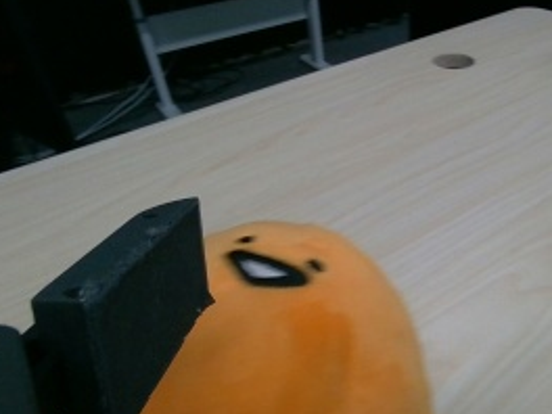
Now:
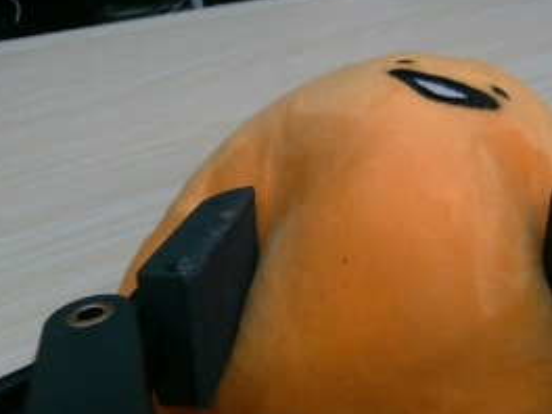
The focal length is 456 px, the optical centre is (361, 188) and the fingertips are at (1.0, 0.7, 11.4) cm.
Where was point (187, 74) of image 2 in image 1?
[117, 203]
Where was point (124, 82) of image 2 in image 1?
[58, 220]
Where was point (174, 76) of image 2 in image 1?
[105, 207]
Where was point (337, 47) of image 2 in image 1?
[256, 156]
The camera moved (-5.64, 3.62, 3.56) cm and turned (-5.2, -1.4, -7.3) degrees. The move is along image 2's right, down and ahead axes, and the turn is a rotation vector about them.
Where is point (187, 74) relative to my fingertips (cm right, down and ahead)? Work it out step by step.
In image 1: (117, 203)
Lens distortion: small
With the camera's turn undone = (117, 203) rotated by (5.2, 1.4, 7.3) degrees = (133, 132)
Disparity in y = 132 - 74 = 58 px
Pixels from centre = 132 - 188 = -56 px
Depth = (focal length × move down - pixels from centre × move ahead) / disparity = (456 × 3.62 - (-56) × 3.56) / 58 = (1650.72 - (-199.36)) / 58 = 1850.08 / 58 = 31.9 cm
Right of the camera ≈ -12.3 cm
Down from the camera ≈ -8.1 cm
From the fingertips = (right, down, depth) - fingertips = (-12.3, -8.1, 31.9) - (1.0, 0.7, 11.4) = (-13.3, -8.8, 20.5) cm
If I closed now, would that point be between the fingertips? no
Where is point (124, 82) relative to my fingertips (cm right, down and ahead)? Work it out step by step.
In image 1: (58, 220)
Lens distortion: small
With the camera's turn undone = (58, 220) rotated by (5.2, 1.4, 7.3) degrees = (74, 141)
Disparity in y = 141 - 82 = 59 px
Pixels from centre = 141 - 188 = -47 px
Depth = (focal length × move down - pixels from centre × move ahead) / disparity = (456 × 3.62 - (-47) × 3.56) / 59 = (1650.72 - (-167.32)) / 59 = 1818.04 / 59 = 30.8 cm
Right of the camera ≈ -16.2 cm
Down from the camera ≈ -7.2 cm
From the fingertips = (right, down, depth) - fingertips = (-16.2, -7.2, 30.8) - (1.0, 0.7, 11.4) = (-17.2, -7.9, 19.4) cm
If I closed now, would that point be between the fingertips? no
